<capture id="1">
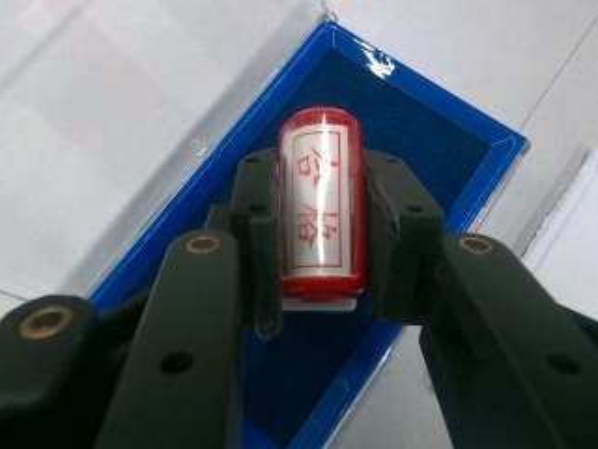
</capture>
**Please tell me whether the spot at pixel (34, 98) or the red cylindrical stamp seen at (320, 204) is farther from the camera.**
The spot at pixel (34, 98).

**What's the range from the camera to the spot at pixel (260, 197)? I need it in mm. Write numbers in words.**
Eighty-nine millimetres.

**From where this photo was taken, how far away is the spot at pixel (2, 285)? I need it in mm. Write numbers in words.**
One hundred forty-two millimetres.

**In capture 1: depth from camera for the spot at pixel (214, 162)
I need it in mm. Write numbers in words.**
One hundred thirty-four millimetres.

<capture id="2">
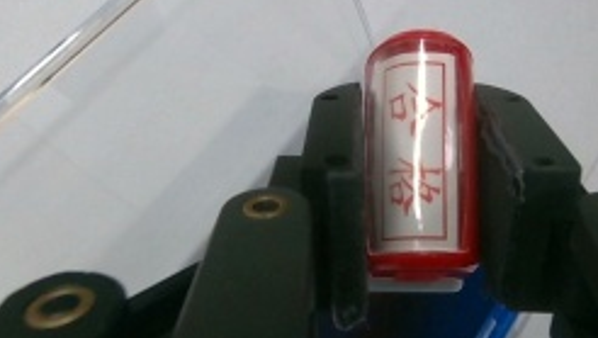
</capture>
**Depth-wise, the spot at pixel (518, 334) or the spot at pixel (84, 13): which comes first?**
The spot at pixel (518, 334).

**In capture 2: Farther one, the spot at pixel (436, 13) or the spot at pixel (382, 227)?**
The spot at pixel (436, 13).

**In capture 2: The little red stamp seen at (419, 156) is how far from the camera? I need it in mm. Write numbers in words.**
Ninety-five millimetres.

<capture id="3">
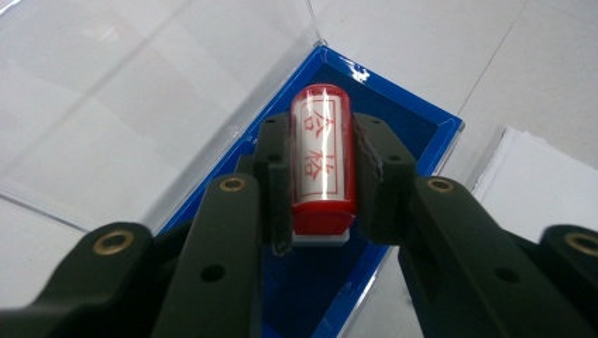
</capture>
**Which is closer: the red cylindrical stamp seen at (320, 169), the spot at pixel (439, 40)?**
The red cylindrical stamp seen at (320, 169).

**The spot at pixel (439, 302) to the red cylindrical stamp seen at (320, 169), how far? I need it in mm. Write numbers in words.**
Forty-seven millimetres.

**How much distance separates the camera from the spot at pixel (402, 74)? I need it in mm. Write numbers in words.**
One hundred seventy-four millimetres.

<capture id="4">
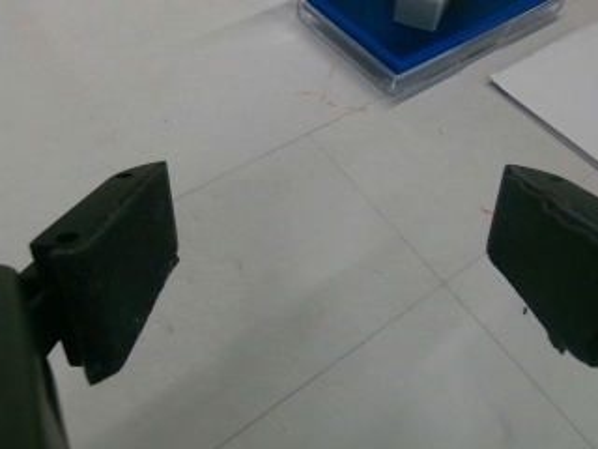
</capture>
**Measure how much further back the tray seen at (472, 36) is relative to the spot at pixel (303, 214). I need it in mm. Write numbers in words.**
Thirty-eight millimetres.

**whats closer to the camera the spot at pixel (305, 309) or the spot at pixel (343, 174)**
The spot at pixel (305, 309).

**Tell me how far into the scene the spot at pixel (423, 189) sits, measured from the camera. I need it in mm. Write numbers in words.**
One hundred seventy-seven millimetres.

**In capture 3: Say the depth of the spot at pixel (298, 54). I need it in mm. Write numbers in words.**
One hundred seventy-nine millimetres.

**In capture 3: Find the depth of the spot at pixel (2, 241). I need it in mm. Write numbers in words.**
One hundred forty-five millimetres.

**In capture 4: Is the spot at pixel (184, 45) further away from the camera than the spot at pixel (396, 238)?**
Yes.

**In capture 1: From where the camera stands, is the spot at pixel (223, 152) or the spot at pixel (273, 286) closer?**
The spot at pixel (273, 286).

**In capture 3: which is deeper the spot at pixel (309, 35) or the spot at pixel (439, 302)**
The spot at pixel (309, 35).

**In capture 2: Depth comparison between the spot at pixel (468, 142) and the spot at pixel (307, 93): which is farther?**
The spot at pixel (307, 93).

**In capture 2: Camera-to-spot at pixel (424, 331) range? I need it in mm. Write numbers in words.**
One hundred fifty-eight millimetres.

